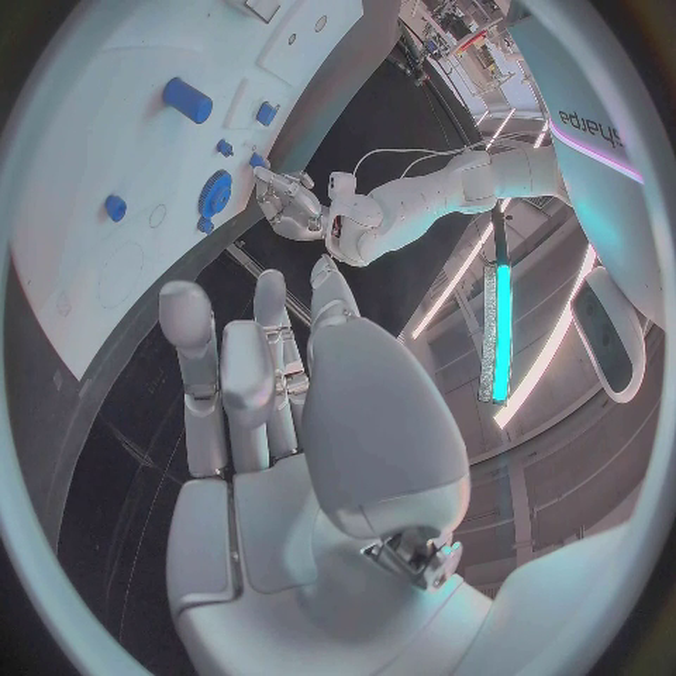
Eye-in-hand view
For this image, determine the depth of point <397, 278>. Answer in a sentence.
In camera coordinates, point <397, 278> has a depth of 1.30 metres.
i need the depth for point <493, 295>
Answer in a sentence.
The distance from the camera to point <493, 295> is 0.52 metres.
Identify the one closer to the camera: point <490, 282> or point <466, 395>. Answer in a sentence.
For point <490, 282> versus point <466, 395>, closer to the camera is point <490, 282>.
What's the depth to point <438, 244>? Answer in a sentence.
The camera's distance to point <438, 244> comes out to 1.21 metres.
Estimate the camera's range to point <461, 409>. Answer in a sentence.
Point <461, 409> appears at a camera distance of 2.62 metres.
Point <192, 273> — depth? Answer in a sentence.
The camera sees point <192, 273> at a depth of 0.33 metres.
